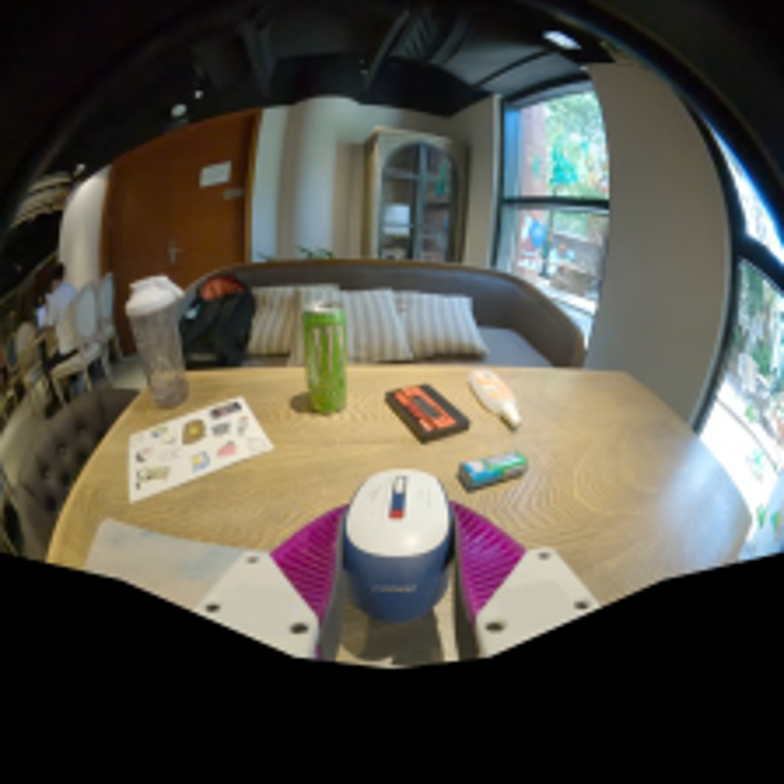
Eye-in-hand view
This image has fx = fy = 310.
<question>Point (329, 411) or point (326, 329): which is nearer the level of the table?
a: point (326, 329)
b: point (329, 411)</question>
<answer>b</answer>
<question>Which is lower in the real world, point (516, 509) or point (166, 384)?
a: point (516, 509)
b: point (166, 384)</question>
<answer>a</answer>
